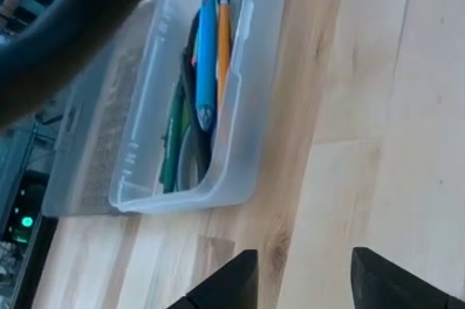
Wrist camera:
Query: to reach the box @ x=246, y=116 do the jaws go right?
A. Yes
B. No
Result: B.
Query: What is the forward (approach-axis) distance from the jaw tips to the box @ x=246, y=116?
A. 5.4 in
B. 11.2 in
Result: A.
